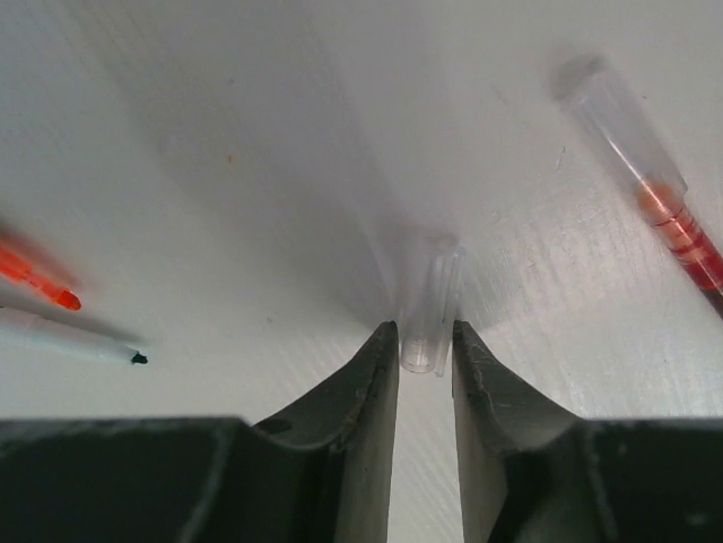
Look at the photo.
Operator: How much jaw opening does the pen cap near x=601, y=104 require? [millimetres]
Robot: 13
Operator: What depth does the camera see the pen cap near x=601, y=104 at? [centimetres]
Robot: 12.1
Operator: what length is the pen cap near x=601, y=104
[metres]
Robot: 0.039
